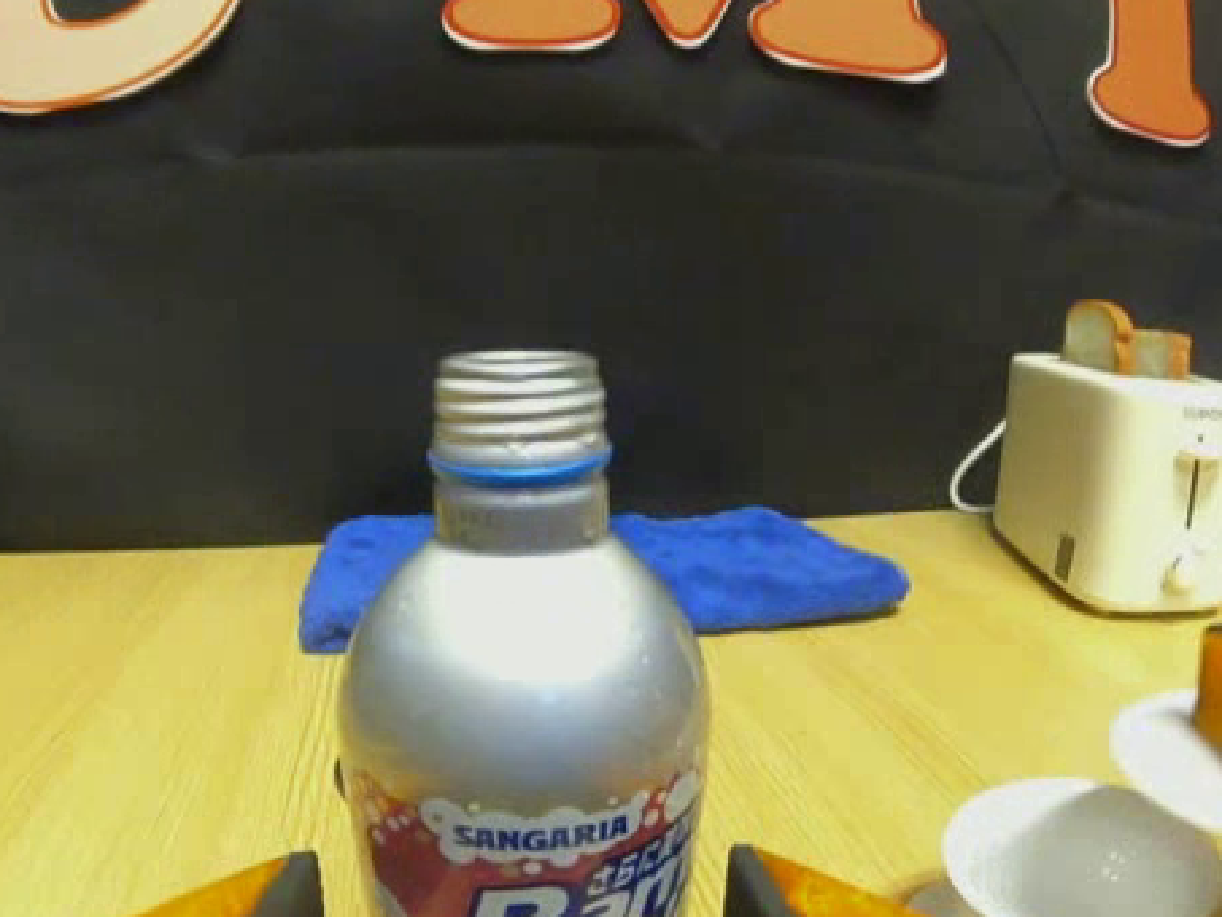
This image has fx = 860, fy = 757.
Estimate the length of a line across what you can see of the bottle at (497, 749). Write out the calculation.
Physical size ≈ 5.3 cm
Edge pixels: (341, 749), (702, 749)
Size in the image = 702 - 341 = 361 px
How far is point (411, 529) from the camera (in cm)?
54.6
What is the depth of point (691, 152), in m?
0.53
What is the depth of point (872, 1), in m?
0.47
